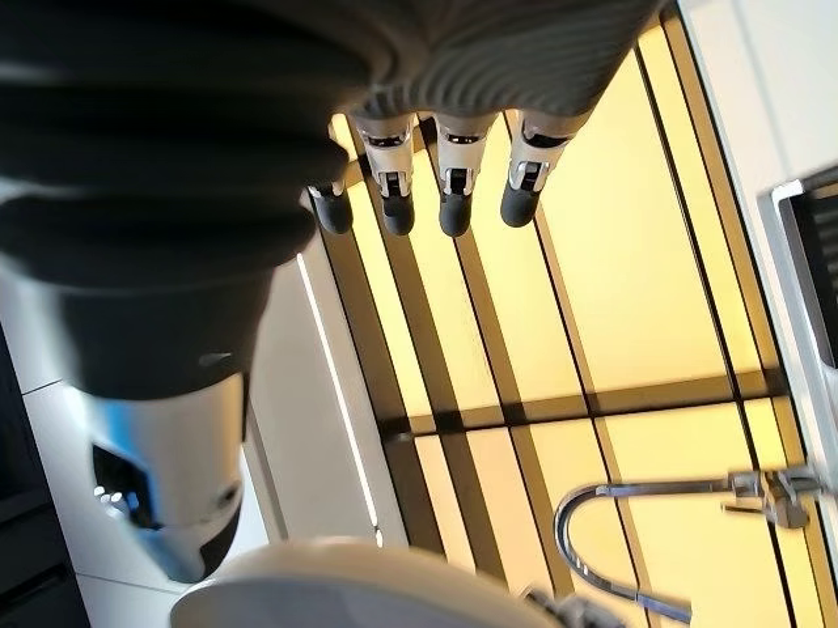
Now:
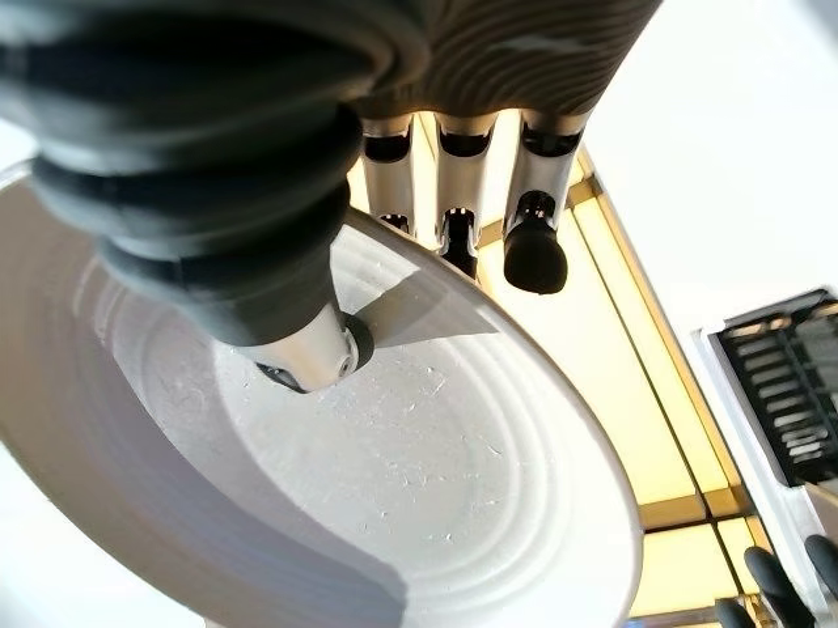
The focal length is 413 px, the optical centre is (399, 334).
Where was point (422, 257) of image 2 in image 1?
moved
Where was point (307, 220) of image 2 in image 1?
on the gripper
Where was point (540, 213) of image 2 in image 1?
moved
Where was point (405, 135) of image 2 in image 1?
on the gripper
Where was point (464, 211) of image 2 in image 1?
moved
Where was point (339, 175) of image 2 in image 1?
on the gripper
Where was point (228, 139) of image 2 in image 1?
on the gripper
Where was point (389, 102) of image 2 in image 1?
on the gripper
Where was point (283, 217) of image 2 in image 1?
on the gripper
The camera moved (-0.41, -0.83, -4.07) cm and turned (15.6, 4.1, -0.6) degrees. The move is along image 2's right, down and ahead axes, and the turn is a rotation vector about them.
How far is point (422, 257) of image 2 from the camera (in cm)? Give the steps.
In image 1: it moved, so can't triangulate
Estimated depth ≈ 10.8 cm
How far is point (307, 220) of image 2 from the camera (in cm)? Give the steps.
In image 1: it moves with the camera, so can't triangulate
Estimated depth ≈ 7.0 cm
